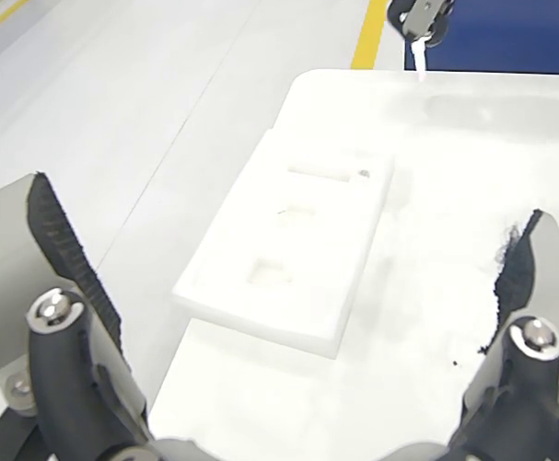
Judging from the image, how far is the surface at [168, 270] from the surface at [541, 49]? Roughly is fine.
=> Roughly 4 ft.
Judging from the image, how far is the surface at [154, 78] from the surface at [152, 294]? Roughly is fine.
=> Roughly 4 ft.
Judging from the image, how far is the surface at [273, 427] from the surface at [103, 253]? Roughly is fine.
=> Roughly 4 ft.
